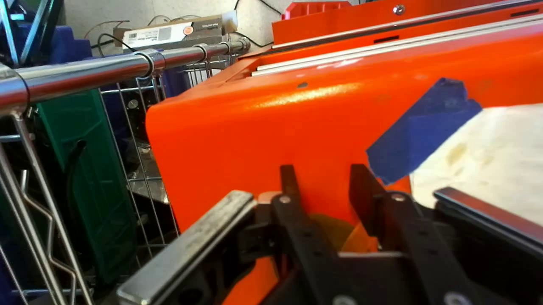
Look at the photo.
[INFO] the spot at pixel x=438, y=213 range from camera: 12.0 cm
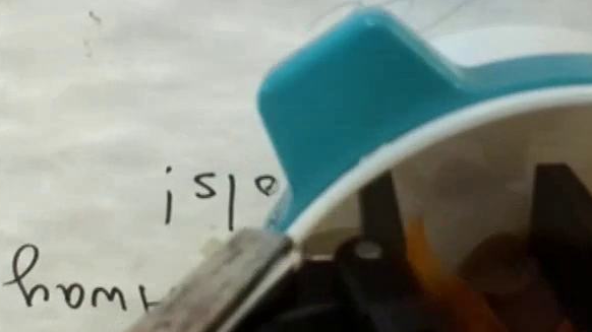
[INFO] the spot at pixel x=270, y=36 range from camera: 17.2 cm
